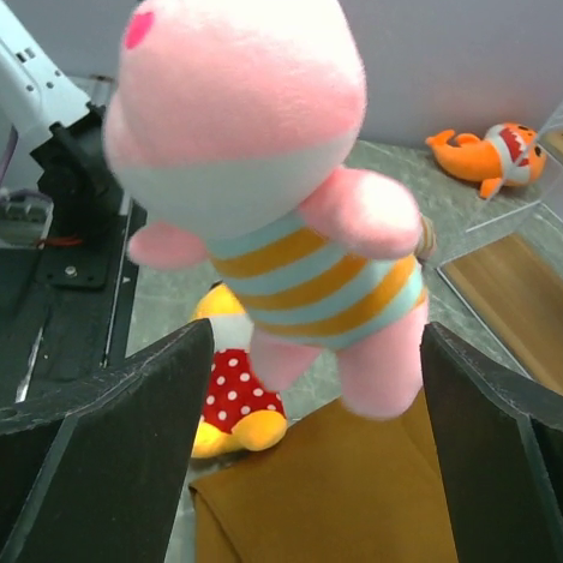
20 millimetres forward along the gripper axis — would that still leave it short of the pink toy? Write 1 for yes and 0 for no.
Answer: 1
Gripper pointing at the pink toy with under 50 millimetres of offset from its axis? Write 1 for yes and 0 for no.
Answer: 0
